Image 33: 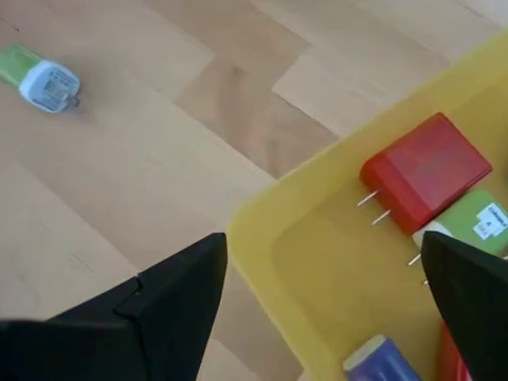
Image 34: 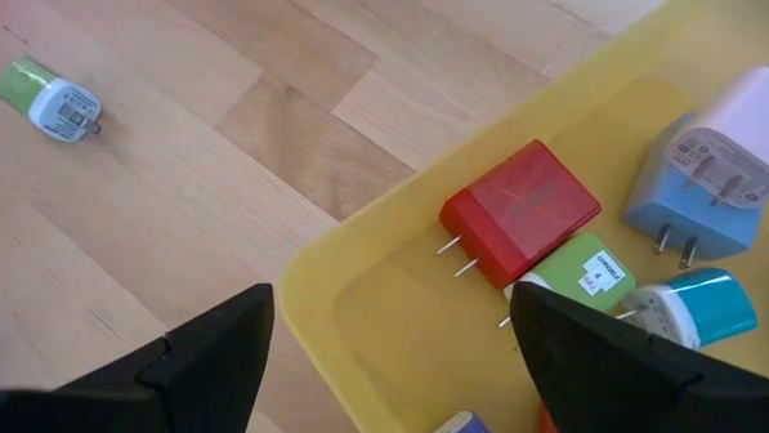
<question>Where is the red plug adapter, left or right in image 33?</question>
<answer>right</answer>
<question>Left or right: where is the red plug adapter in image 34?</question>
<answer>right</answer>
